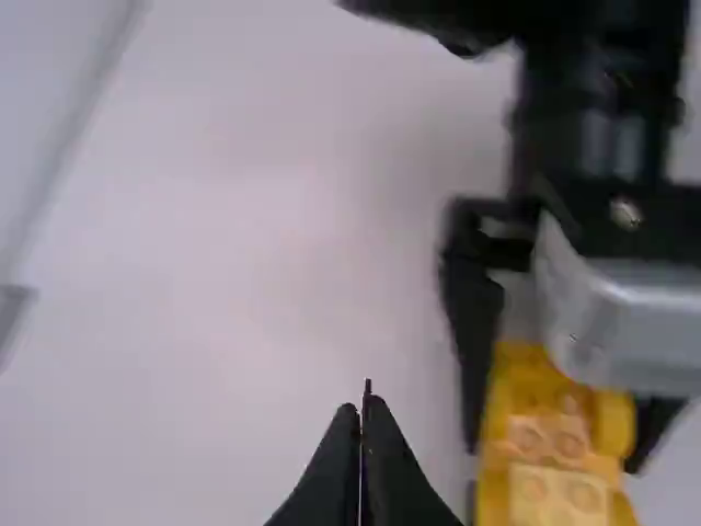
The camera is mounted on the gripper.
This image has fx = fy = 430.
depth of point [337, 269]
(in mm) 268 millimetres
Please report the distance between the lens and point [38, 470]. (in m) 0.275 metres
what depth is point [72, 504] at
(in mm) 259 millimetres
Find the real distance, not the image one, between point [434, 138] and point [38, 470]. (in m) 0.337 metres
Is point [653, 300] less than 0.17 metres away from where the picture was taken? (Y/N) Y
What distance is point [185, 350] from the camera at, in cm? 27.7 centimetres
